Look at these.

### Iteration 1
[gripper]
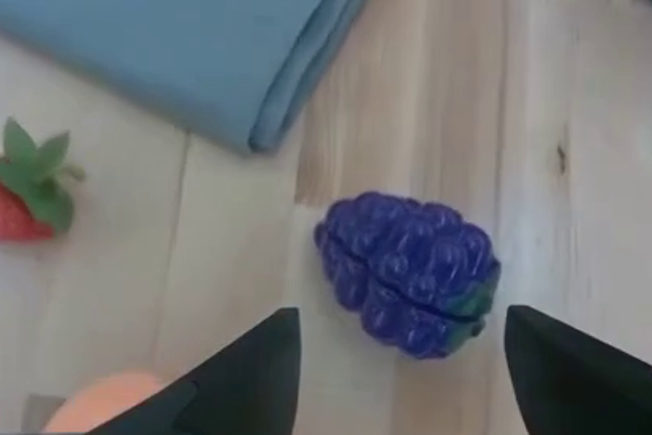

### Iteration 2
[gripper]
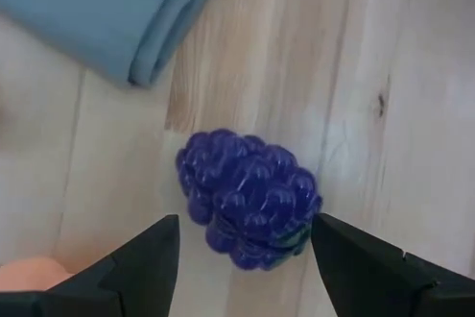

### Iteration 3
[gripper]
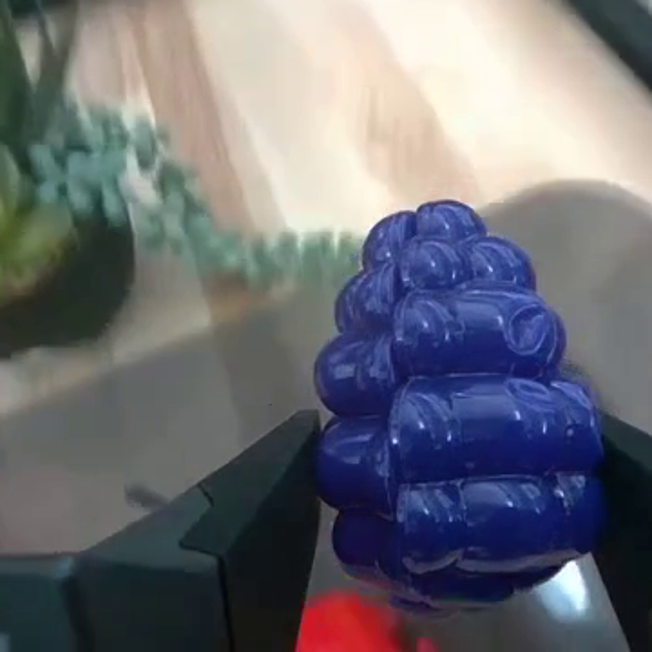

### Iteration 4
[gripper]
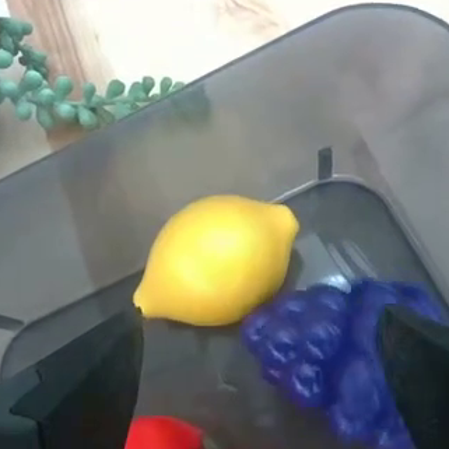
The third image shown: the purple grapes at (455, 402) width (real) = 41 mm.
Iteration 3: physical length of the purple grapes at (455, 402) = 63 mm.
